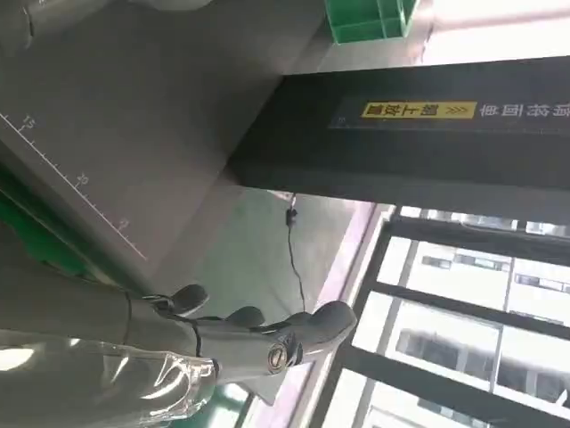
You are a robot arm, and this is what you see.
Q1. What is the distance between the camera and the spot at 291,155, in inches?
A1. 13.4

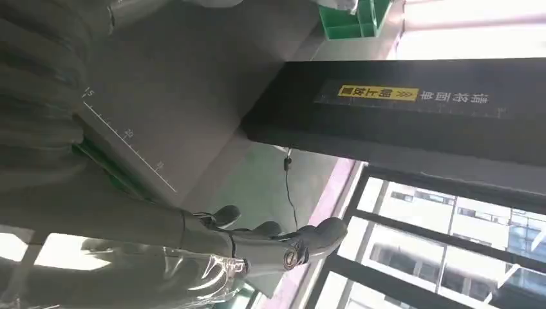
Q2. What is the distance between the camera and the spot at 353,71, in inches?
A2. 13.9

